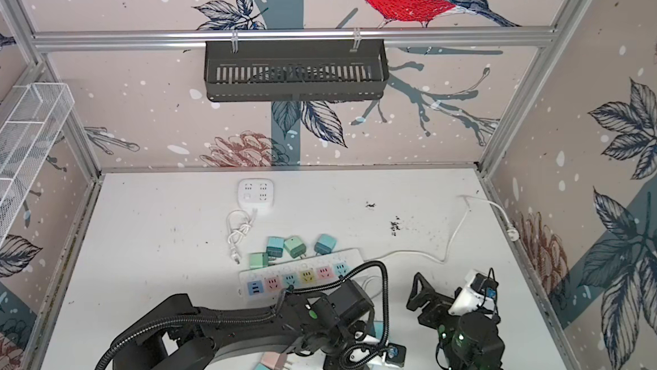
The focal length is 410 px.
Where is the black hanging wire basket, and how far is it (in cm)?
(236, 71), 95.8 cm
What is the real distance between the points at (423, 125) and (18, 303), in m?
1.125
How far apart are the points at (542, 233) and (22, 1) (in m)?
1.317
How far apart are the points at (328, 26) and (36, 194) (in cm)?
81.1
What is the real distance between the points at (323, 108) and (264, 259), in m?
0.447
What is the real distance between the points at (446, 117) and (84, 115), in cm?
100.3
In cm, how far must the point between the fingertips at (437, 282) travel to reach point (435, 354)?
14.5
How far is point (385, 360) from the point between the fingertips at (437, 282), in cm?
23.7
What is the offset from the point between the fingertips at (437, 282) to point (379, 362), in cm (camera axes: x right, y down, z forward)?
-15.7, 11.2, -14.1
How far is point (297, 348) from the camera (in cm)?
62.0
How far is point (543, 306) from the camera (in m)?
1.007
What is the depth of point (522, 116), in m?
1.096
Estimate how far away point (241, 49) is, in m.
0.945
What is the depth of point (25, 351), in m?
0.942
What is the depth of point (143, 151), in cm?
123.7
